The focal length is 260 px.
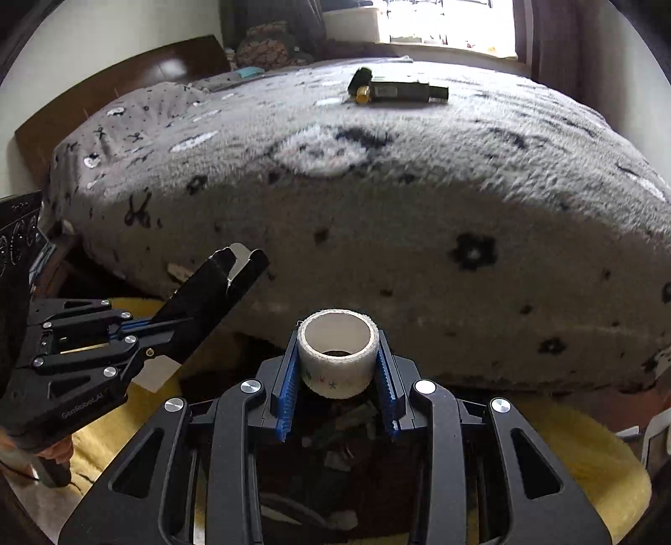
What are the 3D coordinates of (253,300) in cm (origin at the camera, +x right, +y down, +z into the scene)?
(-8.2, 2.5, 25.2)

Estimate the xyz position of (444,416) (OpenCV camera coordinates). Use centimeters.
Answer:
(3.2, 4.1, 6.3)

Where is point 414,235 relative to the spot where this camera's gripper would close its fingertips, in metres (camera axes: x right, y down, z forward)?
(0.048, -0.061, 0.025)

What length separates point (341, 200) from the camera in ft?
0.541

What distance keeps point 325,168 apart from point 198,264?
0.540ft

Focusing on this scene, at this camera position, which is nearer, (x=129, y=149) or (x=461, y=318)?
(x=461, y=318)

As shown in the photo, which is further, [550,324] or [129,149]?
[129,149]

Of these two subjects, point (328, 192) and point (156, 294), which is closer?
point (328, 192)

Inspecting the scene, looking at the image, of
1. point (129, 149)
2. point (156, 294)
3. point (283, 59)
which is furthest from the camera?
point (283, 59)

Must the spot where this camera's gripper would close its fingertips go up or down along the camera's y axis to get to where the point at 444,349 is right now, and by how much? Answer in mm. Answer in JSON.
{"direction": "down", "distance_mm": 27}

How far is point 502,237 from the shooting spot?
0.436 feet

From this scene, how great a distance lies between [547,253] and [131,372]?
0.244 m

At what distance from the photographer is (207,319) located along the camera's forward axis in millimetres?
148

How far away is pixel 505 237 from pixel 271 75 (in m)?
1.305

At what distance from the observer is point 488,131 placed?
17.0 cm

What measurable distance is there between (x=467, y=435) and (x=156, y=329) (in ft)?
0.524

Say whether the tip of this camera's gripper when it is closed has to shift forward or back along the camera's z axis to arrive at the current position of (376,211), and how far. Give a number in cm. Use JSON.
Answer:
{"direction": "forward", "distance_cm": 2.9}

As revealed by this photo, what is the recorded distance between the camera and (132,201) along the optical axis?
0.843 feet

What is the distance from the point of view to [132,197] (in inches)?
10.14

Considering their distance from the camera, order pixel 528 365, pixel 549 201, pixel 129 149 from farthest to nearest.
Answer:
pixel 129 149, pixel 528 365, pixel 549 201

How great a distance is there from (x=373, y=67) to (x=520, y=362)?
2.850ft

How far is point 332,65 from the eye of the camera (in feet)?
3.075

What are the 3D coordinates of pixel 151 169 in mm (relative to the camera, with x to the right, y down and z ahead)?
(-262, -152, 278)

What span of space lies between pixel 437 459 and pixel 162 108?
3.859ft

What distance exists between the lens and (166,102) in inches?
27.21

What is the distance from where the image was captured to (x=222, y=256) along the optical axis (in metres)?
0.154

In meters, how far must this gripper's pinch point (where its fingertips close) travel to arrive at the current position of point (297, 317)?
0.124
